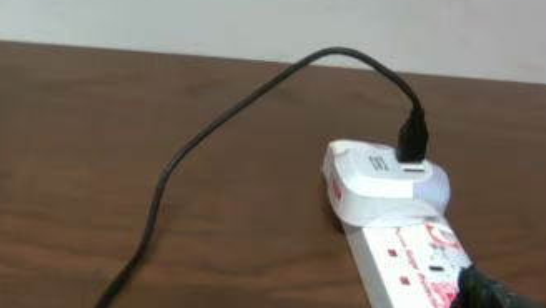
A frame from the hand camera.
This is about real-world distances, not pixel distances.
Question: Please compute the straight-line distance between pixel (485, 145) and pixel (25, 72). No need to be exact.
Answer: approximately 17 inches

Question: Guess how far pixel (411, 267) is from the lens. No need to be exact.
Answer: approximately 13 inches

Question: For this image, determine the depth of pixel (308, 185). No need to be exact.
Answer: approximately 17 inches

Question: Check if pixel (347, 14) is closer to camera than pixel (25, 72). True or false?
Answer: false

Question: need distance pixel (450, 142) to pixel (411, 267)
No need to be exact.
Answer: approximately 9 inches

